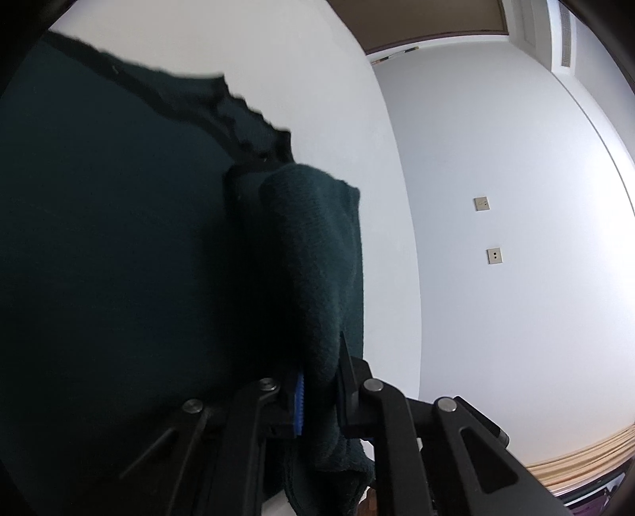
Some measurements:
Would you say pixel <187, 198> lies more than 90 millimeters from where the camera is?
yes
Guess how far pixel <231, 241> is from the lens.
about 13 centimeters
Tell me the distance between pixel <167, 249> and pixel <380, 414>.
about 12 centimeters
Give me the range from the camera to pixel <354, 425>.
about 7 centimeters
